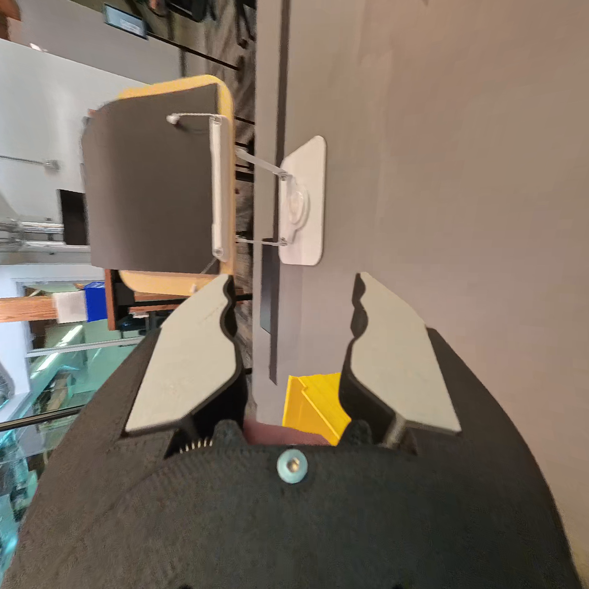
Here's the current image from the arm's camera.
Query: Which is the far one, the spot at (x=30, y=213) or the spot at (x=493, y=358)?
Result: spot at (x=30, y=213)
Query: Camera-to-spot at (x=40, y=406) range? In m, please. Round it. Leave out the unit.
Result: 3.7
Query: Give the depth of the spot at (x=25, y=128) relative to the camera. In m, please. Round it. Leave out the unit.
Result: 3.2
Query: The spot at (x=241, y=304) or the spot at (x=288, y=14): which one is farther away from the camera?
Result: spot at (x=241, y=304)
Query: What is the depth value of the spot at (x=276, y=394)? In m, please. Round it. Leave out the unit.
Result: 0.7
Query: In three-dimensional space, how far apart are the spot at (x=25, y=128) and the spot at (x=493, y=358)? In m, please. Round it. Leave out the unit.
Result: 5.2
